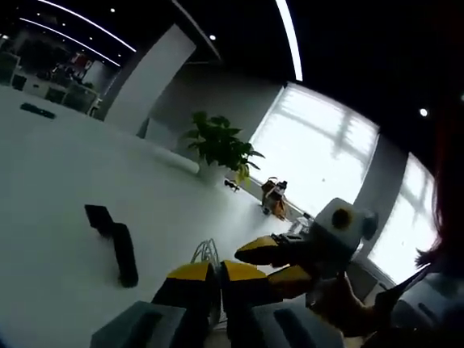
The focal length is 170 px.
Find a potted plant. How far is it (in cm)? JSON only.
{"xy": [222, 153], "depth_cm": 82.1}
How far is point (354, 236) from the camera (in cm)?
14.4
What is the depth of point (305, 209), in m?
1.96
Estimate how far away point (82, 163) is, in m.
0.26
